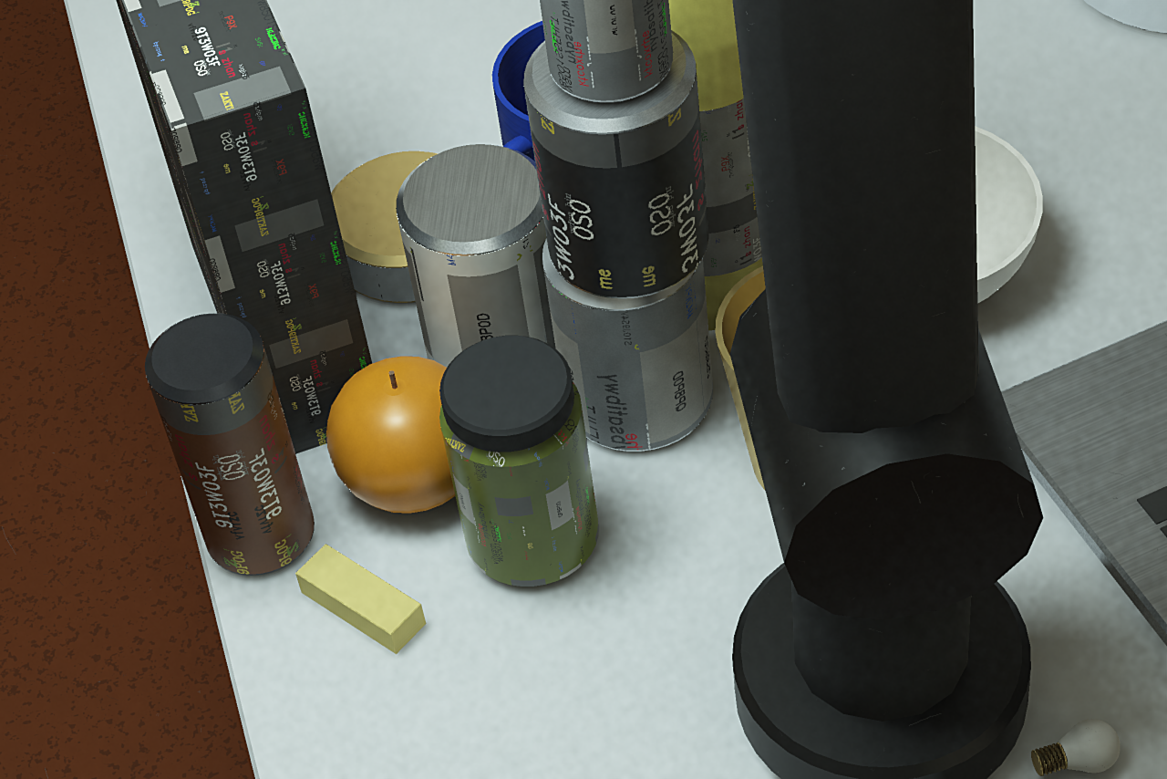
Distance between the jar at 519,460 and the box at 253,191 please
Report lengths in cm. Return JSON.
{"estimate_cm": 16.7}
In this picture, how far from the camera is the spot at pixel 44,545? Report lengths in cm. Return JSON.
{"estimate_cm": 207.9}
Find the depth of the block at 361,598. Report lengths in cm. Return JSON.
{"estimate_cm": 109.9}
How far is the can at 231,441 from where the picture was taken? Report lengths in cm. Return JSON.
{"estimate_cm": 105.7}
